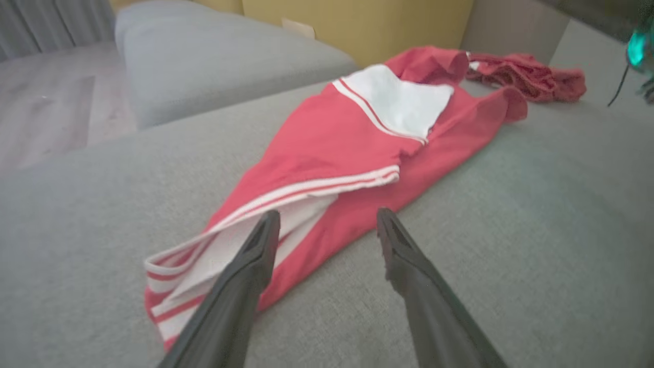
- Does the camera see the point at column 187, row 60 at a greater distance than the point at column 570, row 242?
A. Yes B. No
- A
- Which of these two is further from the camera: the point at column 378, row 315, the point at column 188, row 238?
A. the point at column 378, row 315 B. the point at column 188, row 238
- B
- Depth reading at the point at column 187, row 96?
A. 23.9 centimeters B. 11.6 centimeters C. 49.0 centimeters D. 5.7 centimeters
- C
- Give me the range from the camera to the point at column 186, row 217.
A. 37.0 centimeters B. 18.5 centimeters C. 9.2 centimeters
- B
